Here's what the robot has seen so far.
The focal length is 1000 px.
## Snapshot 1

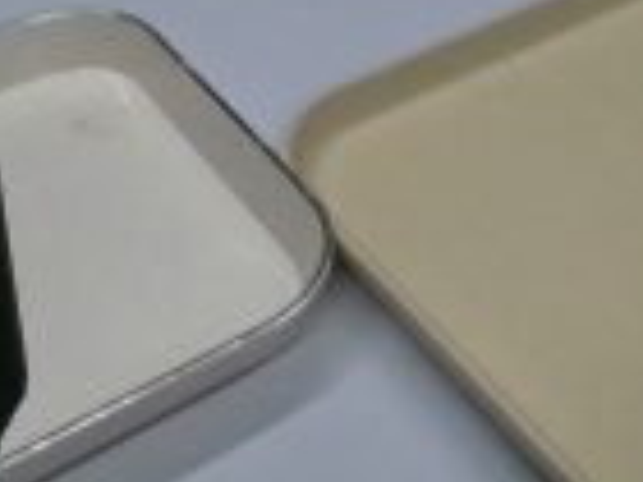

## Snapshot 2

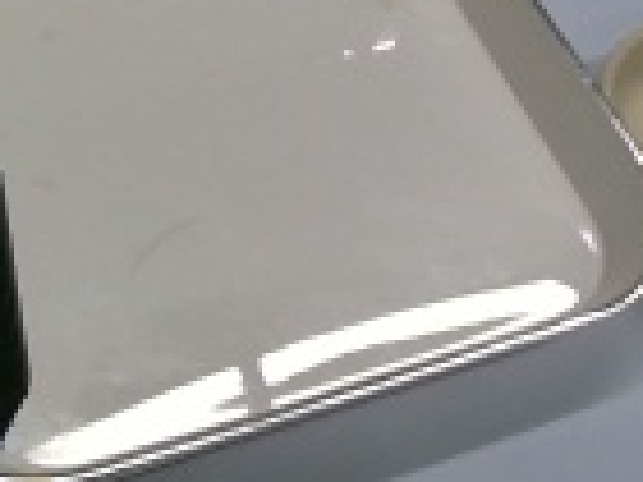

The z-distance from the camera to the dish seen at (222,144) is 9 inches.
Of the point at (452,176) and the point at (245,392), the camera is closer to the point at (245,392).
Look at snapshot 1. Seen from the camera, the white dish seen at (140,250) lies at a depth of 10 inches.
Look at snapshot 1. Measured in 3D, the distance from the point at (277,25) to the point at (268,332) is 5 inches.
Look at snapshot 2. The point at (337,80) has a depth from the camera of 9 inches.
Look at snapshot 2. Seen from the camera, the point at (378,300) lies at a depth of 8 inches.
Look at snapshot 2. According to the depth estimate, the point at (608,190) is 8 inches from the camera.
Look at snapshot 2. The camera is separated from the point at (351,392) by 7 inches.
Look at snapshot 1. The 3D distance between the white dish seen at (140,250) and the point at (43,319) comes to 1 inch.
